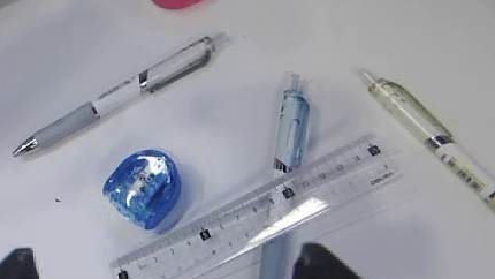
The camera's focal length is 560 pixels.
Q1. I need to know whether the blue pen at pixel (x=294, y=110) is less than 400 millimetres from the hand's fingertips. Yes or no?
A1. yes

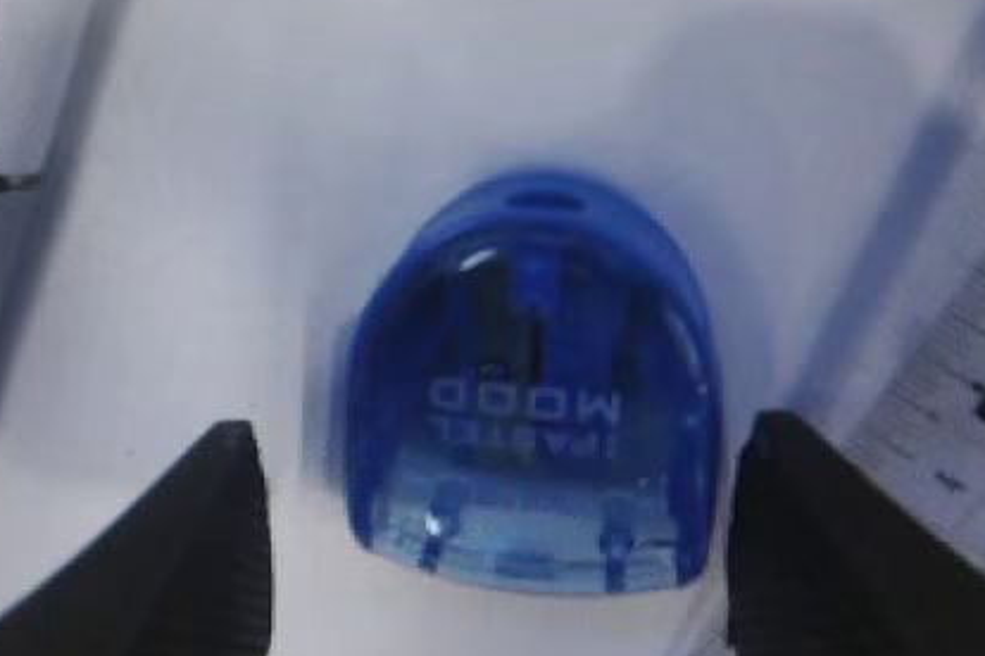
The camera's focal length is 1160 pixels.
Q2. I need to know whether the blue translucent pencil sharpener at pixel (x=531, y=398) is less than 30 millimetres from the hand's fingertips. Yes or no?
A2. yes

